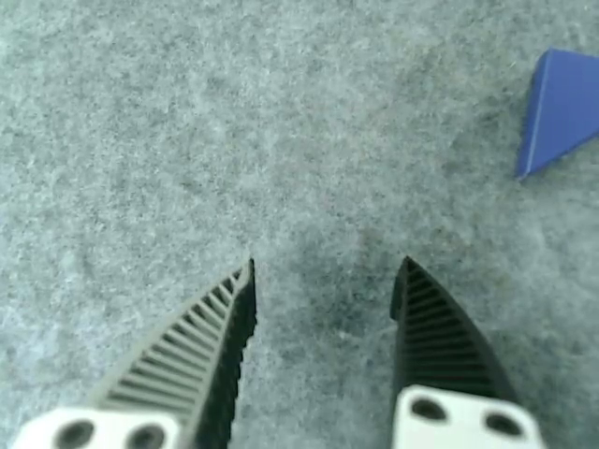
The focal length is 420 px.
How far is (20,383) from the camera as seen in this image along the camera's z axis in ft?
0.515

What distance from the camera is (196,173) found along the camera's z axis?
16.7 centimetres

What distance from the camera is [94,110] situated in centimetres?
17.6

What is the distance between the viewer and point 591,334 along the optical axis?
13.9 centimetres

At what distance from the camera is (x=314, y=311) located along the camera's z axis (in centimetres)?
15.0

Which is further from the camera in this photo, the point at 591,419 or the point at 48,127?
the point at 48,127

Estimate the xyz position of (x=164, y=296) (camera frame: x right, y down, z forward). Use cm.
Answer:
(-5.1, 2.7, 16.0)

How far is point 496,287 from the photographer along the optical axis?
14.5cm

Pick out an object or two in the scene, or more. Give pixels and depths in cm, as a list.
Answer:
- purple triangle (562, 107): 14.6 cm

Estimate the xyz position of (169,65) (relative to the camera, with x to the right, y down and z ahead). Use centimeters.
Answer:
(-5.3, -6.6, 17.6)

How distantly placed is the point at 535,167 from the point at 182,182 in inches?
5.05

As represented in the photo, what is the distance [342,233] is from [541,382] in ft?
0.266

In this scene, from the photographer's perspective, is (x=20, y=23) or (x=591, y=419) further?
(x=20, y=23)

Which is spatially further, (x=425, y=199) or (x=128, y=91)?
(x=128, y=91)

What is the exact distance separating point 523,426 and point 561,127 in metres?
0.113

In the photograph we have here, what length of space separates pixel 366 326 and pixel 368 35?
0.113 meters

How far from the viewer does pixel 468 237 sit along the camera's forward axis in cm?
14.9

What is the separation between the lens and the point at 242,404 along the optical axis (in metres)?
0.147
